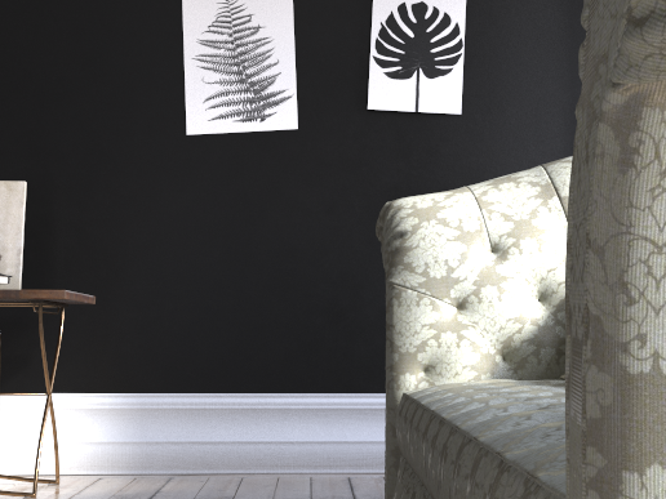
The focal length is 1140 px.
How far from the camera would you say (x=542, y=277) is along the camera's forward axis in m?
2.95

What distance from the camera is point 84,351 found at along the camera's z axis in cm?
477

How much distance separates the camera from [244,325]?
480 cm

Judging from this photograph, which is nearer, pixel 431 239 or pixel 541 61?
pixel 431 239

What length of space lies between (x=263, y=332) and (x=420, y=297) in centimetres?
194

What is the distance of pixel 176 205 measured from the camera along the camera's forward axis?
4.83 metres

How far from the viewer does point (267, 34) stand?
4.90 metres

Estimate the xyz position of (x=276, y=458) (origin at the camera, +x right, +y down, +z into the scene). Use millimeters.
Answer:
(-228, 857, 4714)

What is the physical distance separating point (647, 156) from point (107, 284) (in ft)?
14.0

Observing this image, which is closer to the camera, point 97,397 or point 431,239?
point 431,239

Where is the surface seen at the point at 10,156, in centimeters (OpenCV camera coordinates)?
(-132, -38, 483)

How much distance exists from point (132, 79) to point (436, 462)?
134 inches

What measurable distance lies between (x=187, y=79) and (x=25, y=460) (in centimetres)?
169

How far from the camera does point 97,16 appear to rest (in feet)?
16.0

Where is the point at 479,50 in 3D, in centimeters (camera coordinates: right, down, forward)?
(63, -86, 491)

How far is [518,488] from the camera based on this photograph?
1.11 metres

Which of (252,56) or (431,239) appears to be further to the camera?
(252,56)

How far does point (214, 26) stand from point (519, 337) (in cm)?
250

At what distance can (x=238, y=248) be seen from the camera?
4824mm

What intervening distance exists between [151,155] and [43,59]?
23.5 inches

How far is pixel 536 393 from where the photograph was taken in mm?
2051
